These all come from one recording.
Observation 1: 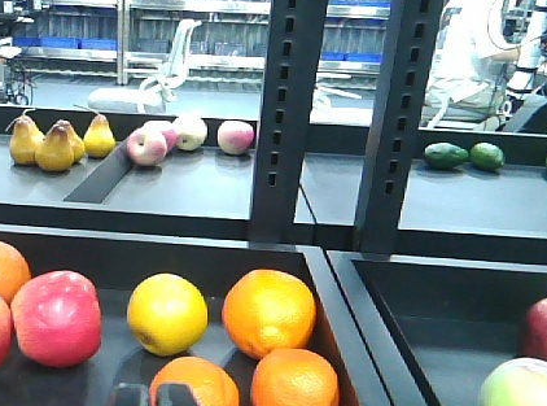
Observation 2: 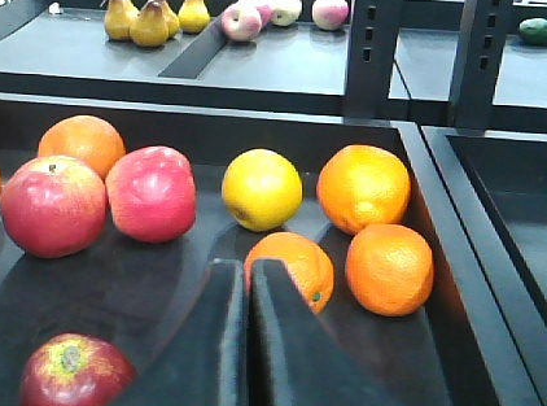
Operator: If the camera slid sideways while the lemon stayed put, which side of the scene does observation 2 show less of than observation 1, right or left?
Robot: right
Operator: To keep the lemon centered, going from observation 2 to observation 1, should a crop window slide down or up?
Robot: down
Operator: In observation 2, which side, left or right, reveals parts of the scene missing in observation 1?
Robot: left
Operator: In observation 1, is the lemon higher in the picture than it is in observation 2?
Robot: no
